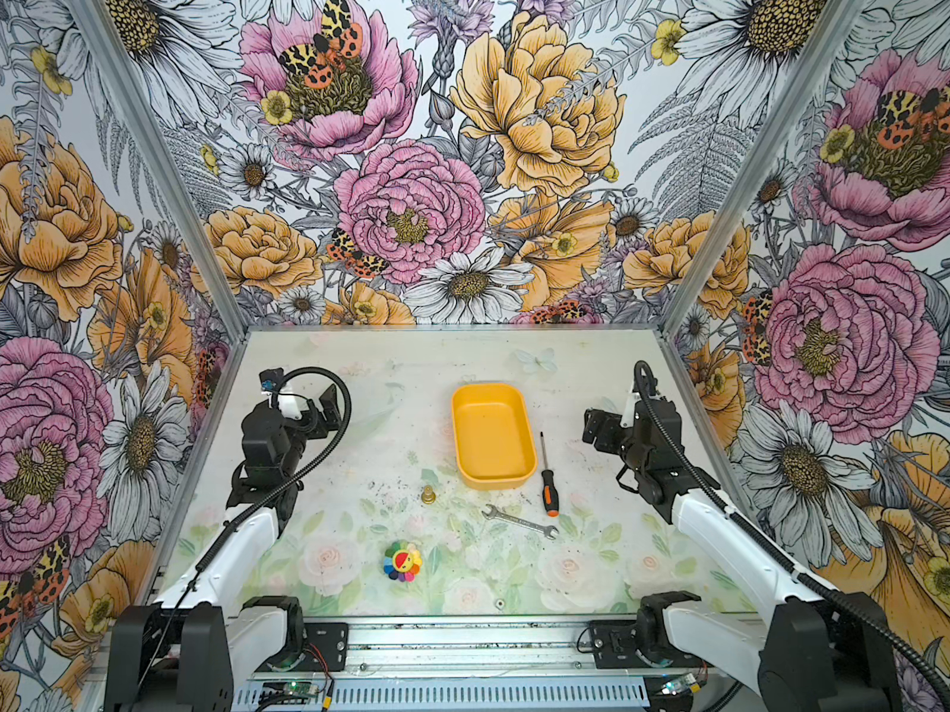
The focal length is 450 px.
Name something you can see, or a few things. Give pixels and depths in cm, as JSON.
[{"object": "rainbow flower toy", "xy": [404, 559], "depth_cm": 83.1}, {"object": "silver open-end wrench", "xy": [493, 512], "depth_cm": 90.8}]
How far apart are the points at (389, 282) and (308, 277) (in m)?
0.207
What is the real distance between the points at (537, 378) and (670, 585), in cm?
52.0
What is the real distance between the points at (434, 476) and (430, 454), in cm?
5.3
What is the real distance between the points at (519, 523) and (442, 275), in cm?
62.2
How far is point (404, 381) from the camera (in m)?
1.121
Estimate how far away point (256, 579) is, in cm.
82.6
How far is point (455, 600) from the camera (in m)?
0.803
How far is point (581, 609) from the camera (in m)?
0.801
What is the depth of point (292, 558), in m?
0.853
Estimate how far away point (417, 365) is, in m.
1.155
